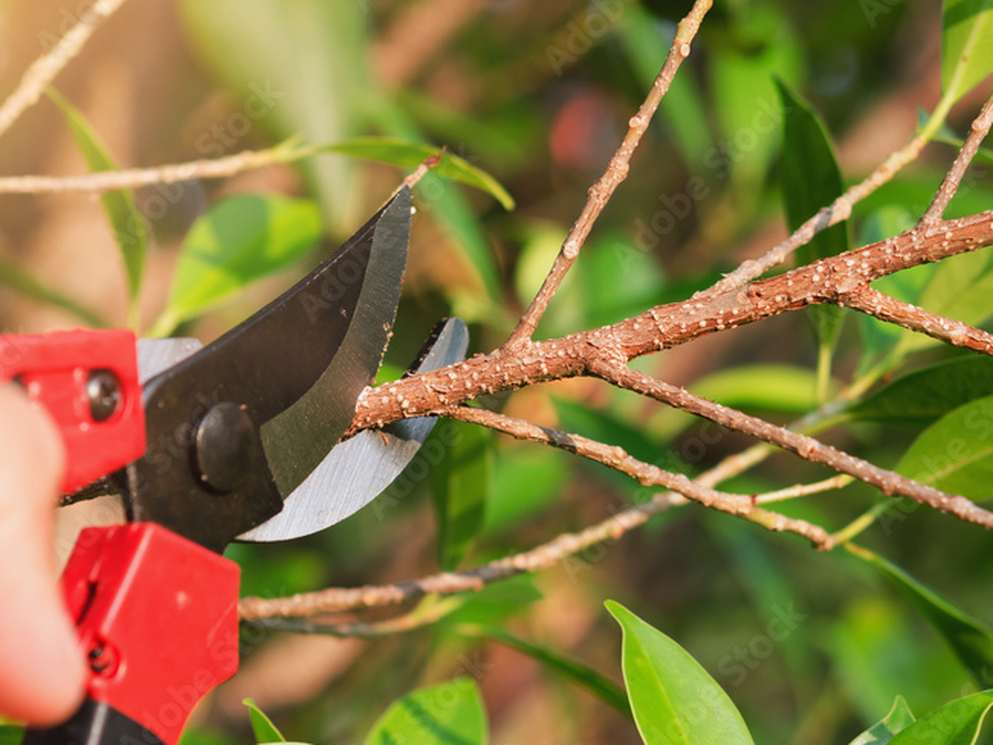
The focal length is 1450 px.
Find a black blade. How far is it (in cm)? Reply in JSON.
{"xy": [271, 393], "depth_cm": 21.5}
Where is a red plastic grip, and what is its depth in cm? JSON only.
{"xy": [153, 622], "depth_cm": 19.9}
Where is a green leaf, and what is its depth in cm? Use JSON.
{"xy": [692, 739], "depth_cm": 21.3}
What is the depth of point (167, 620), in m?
0.201
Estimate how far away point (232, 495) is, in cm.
21.3
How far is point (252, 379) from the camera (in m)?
0.214
